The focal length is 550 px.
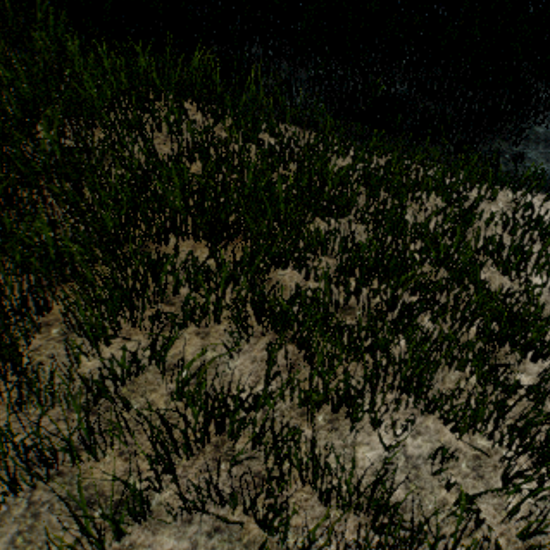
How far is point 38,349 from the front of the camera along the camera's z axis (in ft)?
13.5

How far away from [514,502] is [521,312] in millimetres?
1503

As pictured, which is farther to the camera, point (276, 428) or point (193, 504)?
point (276, 428)

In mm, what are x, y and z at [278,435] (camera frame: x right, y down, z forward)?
(42, 948, 3314)

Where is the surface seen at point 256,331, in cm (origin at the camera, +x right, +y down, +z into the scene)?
(-12, 43, 426)

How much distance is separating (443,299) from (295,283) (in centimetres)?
132

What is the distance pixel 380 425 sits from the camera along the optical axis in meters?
3.56

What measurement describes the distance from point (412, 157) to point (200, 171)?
7.37ft

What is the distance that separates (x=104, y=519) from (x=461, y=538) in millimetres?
1896

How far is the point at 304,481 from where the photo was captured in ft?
11.2

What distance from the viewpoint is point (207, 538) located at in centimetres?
323

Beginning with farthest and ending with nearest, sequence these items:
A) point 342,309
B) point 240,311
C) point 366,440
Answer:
point 342,309 > point 240,311 > point 366,440

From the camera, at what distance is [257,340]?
4202 millimetres

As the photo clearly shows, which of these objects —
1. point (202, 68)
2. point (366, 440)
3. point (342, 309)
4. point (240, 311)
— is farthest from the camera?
point (202, 68)

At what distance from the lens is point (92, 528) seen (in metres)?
3.28

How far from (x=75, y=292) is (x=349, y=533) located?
2.48 meters

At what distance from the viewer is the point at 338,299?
427cm

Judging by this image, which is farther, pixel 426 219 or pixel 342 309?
pixel 426 219

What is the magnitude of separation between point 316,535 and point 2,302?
264cm

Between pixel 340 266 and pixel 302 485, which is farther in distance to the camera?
pixel 340 266

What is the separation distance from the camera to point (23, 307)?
4210 mm

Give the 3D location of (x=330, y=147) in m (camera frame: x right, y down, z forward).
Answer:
(0.64, -1.41, 6.06)

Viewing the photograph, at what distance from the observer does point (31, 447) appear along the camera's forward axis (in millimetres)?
3414
